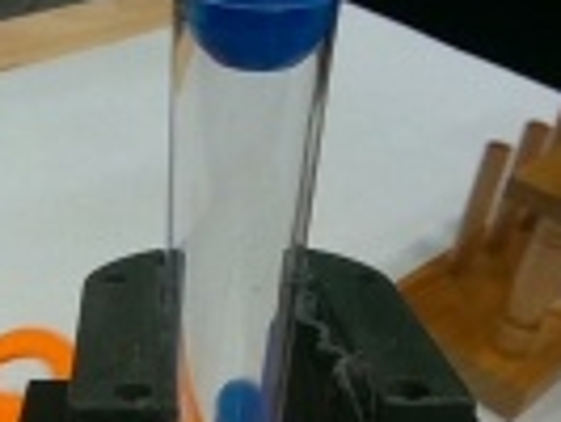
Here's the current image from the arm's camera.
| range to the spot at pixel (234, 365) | 3.2 inches |
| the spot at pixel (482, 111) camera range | 22.5 inches |
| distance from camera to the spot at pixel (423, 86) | 23.2 inches |
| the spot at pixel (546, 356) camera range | 13.8 inches |
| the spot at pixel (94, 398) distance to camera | 3.0 inches |
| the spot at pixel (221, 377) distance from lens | 3.3 inches |
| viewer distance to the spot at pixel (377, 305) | 3.7 inches |
